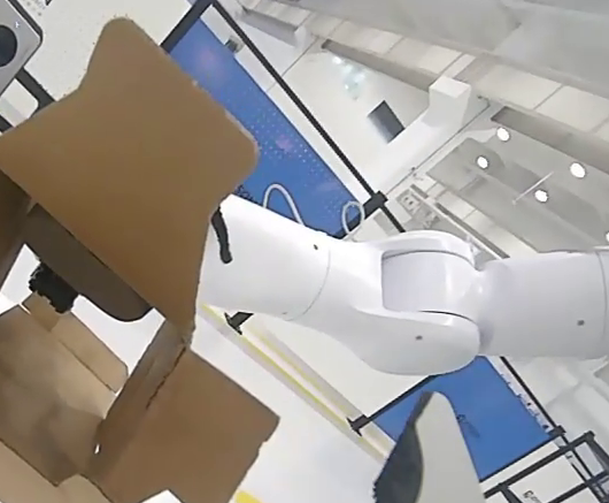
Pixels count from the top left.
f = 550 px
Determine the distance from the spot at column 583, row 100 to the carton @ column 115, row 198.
I'd say 20.5 ft.
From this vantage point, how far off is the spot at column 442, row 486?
Around 0.3 ft.
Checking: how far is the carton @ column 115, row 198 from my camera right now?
It's 0.4 ft away.
